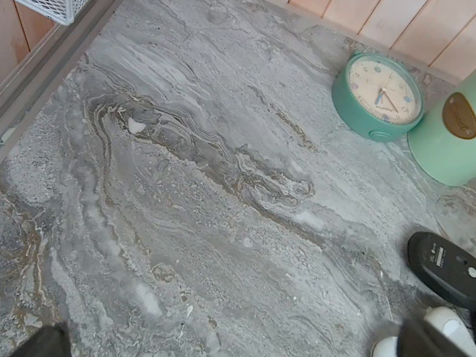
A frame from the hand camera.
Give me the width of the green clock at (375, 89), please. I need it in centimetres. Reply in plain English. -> The breadth of the green clock at (375, 89) is about 11.5 centimetres.
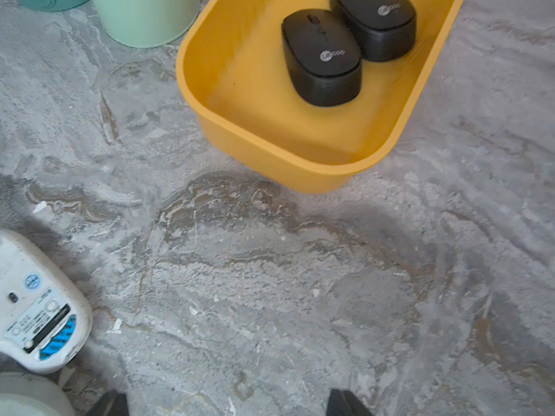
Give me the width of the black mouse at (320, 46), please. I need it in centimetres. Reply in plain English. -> The breadth of the black mouse at (320, 46) is about 6.0 centimetres.
